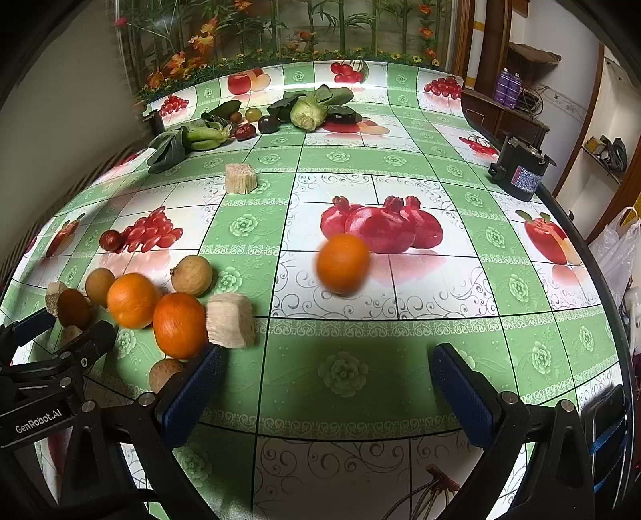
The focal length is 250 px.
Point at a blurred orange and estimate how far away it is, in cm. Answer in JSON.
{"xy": [343, 264], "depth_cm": 11.3}
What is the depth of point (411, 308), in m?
0.128
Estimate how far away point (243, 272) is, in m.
0.142
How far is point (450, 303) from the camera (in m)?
0.129
